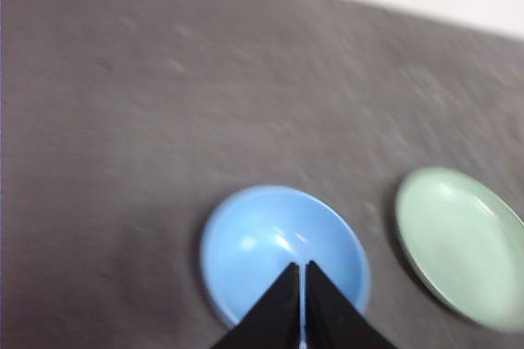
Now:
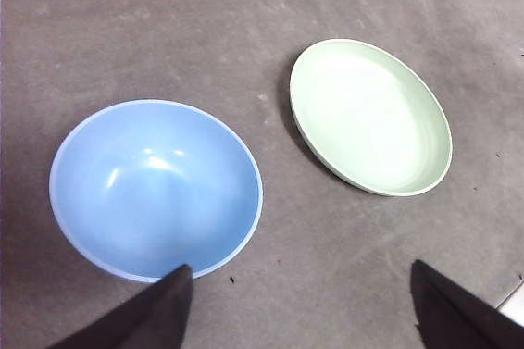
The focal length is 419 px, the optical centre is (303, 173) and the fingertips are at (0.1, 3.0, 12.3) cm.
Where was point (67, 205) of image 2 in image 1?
[216, 260]
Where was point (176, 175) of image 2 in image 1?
[292, 256]
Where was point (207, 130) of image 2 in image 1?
[328, 223]
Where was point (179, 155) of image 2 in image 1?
[299, 239]
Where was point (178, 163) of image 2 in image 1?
[297, 246]
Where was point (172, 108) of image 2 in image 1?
[305, 200]
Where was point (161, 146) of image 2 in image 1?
[288, 229]
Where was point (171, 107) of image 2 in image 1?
[304, 199]
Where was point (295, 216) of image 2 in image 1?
[386, 321]
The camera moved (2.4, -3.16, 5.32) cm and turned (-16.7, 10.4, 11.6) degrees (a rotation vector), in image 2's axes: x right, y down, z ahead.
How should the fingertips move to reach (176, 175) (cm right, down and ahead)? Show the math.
In image 1: (292, 256)
Lens distortion: small
With the camera's turn undone = (292, 256) rotated by (16.7, -10.4, -11.6) degrees = (220, 142)
Shift in x = 220 - 176 = 44 px
Pixels from centre = 220 - 303 = -83 px
Depth = (focal length × move right - pixels from centre × move ahead) / shift = (419 × 2.4 - (-83) × 5.32) / 44 = (1005.6 - (-441.56)) / 44 = 1447.16 / 44 = 32.9 cm
Right of the camera = (x - centre x) × depth / focal length = (176 - 303) × 32.9 / 419 = -10.0 cm
Down from the camera = (y - centre y) × depth / focal length = (175 - 173) × 32.9 / 419 = 0.2 cm
From the fingertips = (right, down, depth) - fingertips = (-10.0, 0.2, 32.9) - (0.1, 3.0, 12.3) = (-10.1, -2.8, 20.6) cm
Is that point where the fingertips would close? no
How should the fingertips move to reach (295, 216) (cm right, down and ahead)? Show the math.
In image 1: (386, 321)
Lens distortion: small
With the camera's turn undone = (386, 321) rotated by (16.7, -10.4, -11.6) degrees = (321, 181)
Shift in y = 181 - 216 = -35 px
Pixels from centre = 181 - 173 = 8 px
Depth = (focal length × move down - pixels from centre × move ahead) / shift = (419 × (-3.16) - 8 × 5.32) / (-35) = (-1324.04 - 42.56) / (-35) = -1366.6 / (-35) = 39.0 cm
Right of the camera = (x - centre x) × depth / focal length = (295 - 303) × 39.0 / 419 = -0.7 cm
Down from the camera = (y - centre y) × depth / focal length = (216 - 173) × 39.0 / 419 = 4.0 cm
From the fingertips = (right, down, depth) - fingertips = (-0.7, 4.0, 39.0) - (0.1, 3.0, 12.3) = (-0.8, 1.0, 26.7) cm
Is that point where the fingertips would close? no
